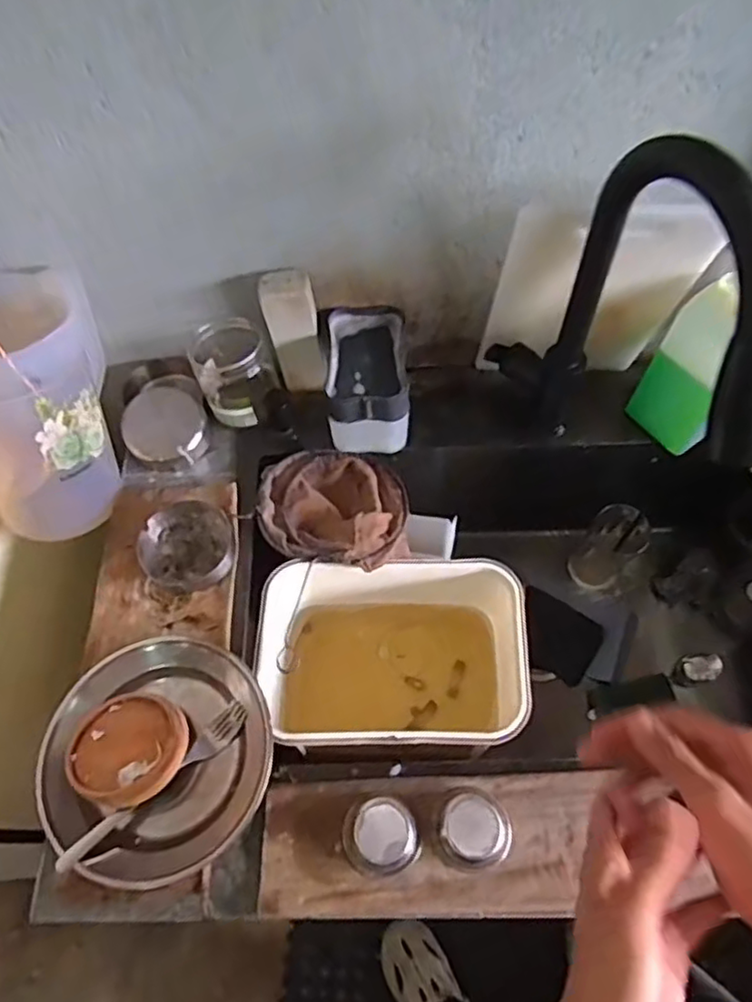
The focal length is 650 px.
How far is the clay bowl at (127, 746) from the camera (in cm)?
59.1
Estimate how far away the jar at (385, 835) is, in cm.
56.5
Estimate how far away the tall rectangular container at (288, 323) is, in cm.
74.9
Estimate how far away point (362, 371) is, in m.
0.71
